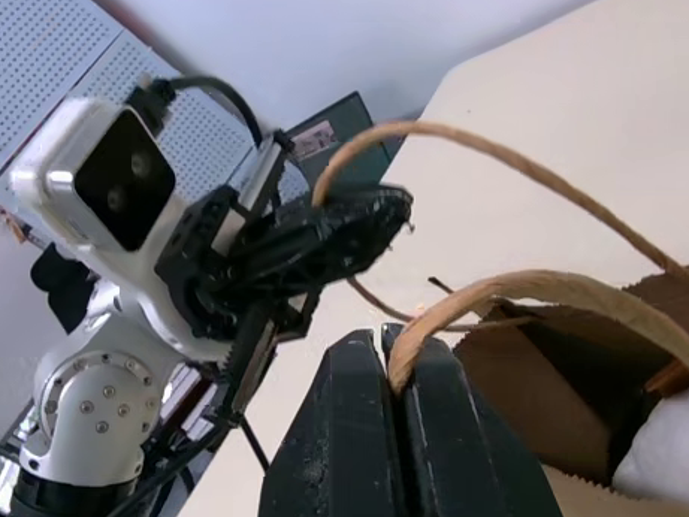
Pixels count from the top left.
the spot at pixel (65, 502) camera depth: 25.9 cm.
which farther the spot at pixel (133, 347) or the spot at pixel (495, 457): The spot at pixel (133, 347).
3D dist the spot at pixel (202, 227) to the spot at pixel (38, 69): 125.4 cm.
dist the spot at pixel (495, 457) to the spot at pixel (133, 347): 22.2 cm.
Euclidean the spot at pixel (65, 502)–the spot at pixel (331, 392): 24.4 cm.
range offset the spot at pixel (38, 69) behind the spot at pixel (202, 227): 103.0 cm.
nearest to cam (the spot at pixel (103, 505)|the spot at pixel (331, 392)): The spot at pixel (331, 392).
